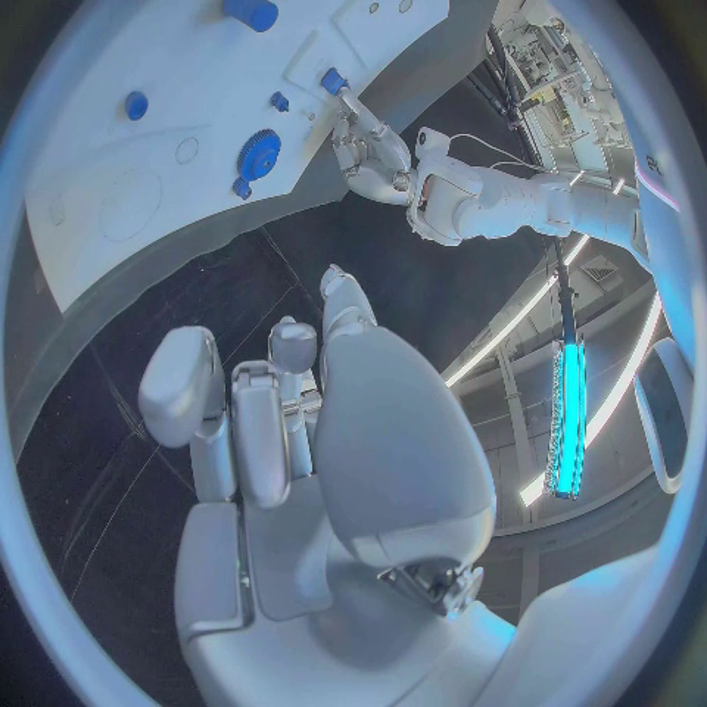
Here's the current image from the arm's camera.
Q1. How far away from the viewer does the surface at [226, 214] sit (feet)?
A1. about 0.8 ft

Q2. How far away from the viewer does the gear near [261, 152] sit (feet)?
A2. about 0.6 ft

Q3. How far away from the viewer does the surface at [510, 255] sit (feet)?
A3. about 3.4 ft

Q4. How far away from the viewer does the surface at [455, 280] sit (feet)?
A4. about 3.6 ft

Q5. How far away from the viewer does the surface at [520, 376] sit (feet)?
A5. about 7.5 ft

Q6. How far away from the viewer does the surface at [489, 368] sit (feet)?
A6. about 8.0 ft

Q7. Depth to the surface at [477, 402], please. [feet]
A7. about 8.1 ft

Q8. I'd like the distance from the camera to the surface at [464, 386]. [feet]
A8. about 8.7 ft

